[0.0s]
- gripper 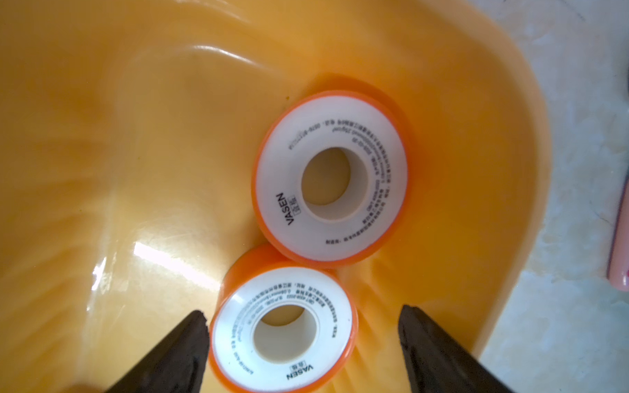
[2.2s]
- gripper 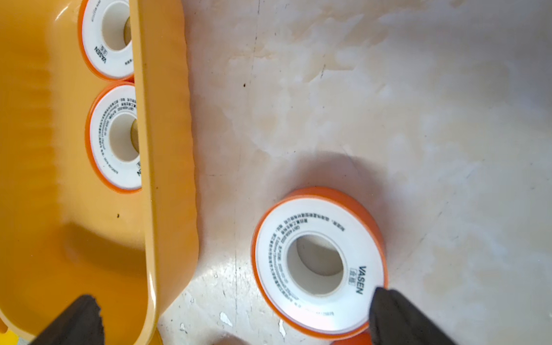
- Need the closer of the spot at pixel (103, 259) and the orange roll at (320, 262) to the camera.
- The orange roll at (320, 262).
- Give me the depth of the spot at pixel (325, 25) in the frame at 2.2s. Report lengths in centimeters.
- 18.8 centimeters.
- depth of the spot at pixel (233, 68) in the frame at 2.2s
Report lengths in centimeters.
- 21.0 centimeters.
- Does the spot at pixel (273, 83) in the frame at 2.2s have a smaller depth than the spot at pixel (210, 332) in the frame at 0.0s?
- Nope.
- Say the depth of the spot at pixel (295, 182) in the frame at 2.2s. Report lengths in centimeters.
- 20.9 centimeters.
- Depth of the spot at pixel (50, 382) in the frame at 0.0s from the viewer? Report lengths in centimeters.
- 10.7 centimeters.
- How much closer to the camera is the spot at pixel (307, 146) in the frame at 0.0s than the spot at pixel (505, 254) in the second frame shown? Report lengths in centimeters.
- 8.3 centimeters.
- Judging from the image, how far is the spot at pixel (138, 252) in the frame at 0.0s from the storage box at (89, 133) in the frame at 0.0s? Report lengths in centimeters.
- 5.6 centimeters.
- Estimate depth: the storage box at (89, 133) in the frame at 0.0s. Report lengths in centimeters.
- 9.3 centimeters.
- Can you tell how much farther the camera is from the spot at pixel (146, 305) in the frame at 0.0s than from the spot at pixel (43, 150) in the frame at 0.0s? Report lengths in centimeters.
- 4.2 centimeters.
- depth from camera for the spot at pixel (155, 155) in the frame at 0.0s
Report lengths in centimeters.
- 10.6 centimeters.
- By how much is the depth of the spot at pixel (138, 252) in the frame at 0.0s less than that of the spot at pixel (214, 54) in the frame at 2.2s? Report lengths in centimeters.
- 9.8 centimeters.
